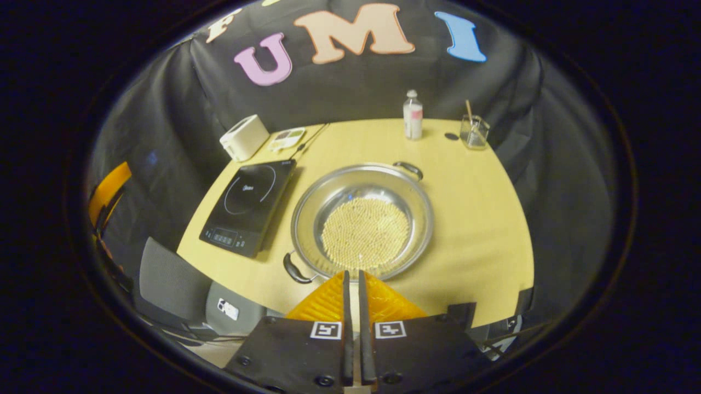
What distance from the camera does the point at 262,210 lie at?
0.408 metres

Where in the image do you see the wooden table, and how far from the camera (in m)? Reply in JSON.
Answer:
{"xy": [482, 219], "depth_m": 0.317}

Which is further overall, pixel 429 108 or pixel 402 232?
pixel 429 108

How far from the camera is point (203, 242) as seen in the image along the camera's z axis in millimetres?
459

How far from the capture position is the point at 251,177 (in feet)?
1.681

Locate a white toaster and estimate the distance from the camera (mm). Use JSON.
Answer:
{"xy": [243, 137], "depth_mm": 633}

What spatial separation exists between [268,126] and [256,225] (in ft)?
2.134

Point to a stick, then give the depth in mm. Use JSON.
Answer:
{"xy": [469, 111], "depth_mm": 416}

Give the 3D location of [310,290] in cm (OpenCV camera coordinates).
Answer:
(-8.3, 20.6, 31.0)

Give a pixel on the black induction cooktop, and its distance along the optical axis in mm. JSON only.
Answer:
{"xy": [249, 207], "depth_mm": 427}

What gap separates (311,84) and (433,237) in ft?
2.406

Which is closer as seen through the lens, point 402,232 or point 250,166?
point 402,232

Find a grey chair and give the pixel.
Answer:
[169,279]

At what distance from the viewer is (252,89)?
0.552 m

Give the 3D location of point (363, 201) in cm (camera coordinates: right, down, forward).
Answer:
(2.9, -0.1, 41.3)

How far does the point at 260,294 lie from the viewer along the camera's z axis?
1.038ft

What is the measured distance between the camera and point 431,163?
1.490ft

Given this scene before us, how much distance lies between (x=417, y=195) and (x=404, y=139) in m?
0.325

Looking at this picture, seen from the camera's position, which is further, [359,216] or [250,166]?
[250,166]

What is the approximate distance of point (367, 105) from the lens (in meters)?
0.617

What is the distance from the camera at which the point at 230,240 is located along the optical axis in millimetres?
368

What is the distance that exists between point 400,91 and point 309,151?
43.9 cm

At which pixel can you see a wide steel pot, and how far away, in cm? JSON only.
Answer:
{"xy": [362, 221], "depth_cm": 38.1}
